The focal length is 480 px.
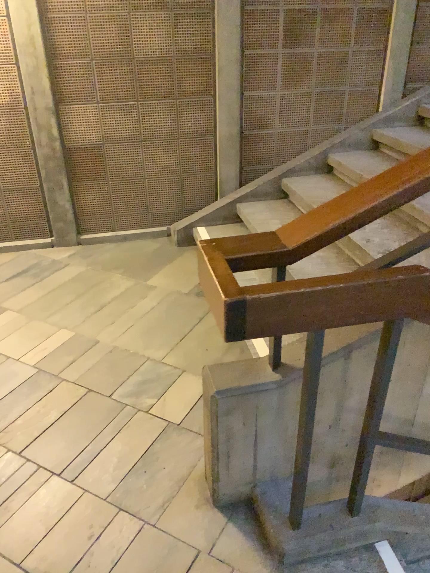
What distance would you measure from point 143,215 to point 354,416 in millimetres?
2372

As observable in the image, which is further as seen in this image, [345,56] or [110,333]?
[345,56]

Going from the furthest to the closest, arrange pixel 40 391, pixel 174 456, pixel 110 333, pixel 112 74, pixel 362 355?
pixel 112 74 → pixel 110 333 → pixel 40 391 → pixel 174 456 → pixel 362 355

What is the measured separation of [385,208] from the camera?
1.20 m

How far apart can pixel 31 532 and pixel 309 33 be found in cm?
316

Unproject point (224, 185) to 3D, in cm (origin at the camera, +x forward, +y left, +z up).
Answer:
(347, -7, 69)

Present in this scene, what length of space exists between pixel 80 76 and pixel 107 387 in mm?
1981

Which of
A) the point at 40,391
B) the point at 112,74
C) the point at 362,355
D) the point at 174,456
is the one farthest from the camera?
the point at 112,74

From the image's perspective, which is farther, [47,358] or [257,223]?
[257,223]

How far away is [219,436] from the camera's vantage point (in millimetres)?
1438

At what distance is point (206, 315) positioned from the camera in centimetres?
257

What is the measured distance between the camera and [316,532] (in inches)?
56.8

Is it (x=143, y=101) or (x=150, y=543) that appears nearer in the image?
(x=150, y=543)

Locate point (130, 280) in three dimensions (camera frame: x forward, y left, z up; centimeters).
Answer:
(299, 53, 0)

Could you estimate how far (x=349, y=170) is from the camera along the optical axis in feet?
10.4

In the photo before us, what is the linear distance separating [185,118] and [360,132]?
1.27 metres

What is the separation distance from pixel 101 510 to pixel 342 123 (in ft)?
9.83

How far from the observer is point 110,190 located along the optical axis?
334 centimetres

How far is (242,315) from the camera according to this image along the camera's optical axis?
101 cm

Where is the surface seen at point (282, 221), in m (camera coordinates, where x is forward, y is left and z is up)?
(3.04, -0.44, 0.38)

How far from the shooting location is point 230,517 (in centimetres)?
155

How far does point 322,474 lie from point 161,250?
2.09 metres

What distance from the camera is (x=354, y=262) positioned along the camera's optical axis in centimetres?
232
